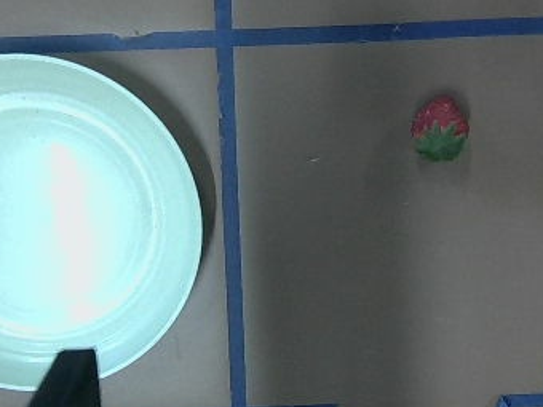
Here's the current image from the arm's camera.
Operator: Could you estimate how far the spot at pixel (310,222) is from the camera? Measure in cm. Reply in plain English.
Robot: Maybe 45.4 cm.
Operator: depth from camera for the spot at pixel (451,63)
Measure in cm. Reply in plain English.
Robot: Around 43.3 cm.
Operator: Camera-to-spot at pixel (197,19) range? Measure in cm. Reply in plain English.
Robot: It's about 42.3 cm away.
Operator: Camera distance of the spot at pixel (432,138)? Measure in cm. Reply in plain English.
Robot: It's about 41.5 cm away.
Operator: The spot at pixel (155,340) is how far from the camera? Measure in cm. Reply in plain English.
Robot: Approximately 44.8 cm.
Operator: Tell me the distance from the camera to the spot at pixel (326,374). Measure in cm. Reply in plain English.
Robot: Looks like 47.7 cm.
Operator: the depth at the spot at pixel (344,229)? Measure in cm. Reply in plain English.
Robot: About 45.5 cm.
